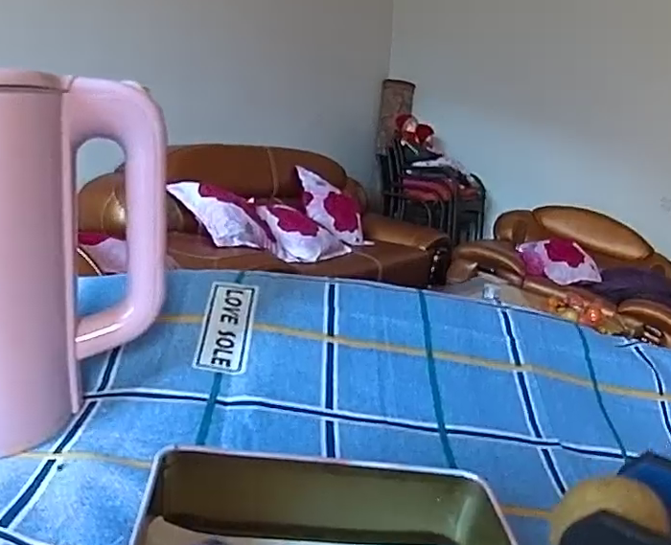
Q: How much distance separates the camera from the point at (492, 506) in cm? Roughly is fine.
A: 24
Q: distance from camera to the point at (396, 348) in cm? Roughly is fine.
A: 45
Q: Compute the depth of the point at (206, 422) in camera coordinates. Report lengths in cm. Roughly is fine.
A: 35
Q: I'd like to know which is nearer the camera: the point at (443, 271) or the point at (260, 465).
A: point at (260, 465)
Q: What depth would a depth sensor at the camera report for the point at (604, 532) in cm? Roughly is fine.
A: 9
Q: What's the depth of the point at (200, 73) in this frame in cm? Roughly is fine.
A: 300
